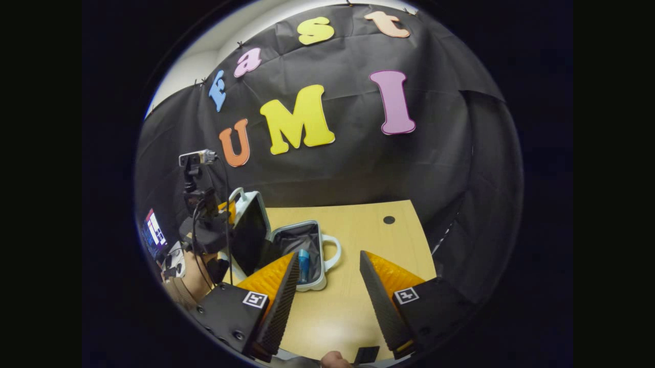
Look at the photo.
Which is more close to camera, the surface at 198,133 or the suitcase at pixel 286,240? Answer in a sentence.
The suitcase at pixel 286,240 is closer to the camera.

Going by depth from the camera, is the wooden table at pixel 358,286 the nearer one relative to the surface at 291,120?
yes

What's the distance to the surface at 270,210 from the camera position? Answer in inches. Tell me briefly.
39.6 inches, roughly.

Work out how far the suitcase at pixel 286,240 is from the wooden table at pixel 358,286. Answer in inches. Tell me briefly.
Just about 14.5 inches.

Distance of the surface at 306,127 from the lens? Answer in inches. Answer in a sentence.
It's roughly 27.4 inches from the lens.

